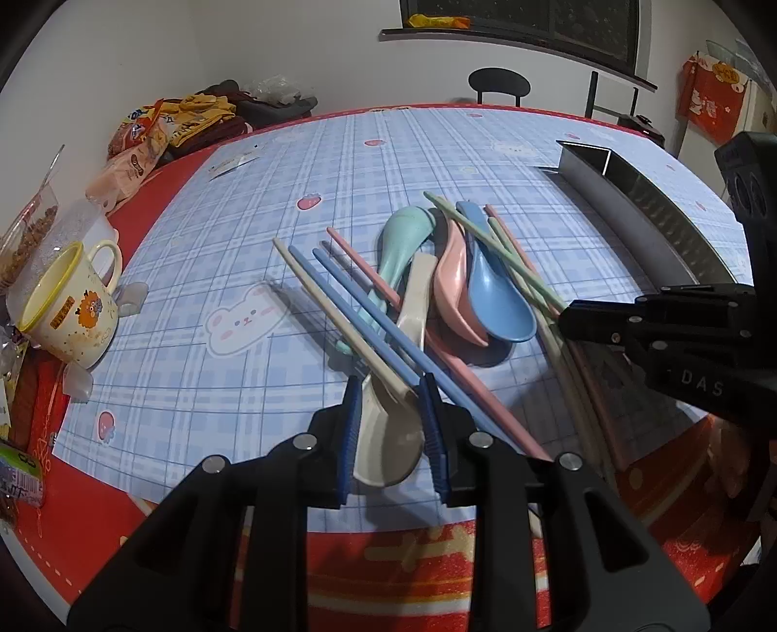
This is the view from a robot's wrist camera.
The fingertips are 20 mm off the table.
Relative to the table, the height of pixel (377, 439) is 17 mm.
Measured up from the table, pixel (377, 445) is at 18 mm.
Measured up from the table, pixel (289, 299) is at 0 mm.
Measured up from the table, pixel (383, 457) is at 18 mm.
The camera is 144 mm above the table.
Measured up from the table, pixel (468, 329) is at 18 mm.
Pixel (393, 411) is 16 mm above the table.
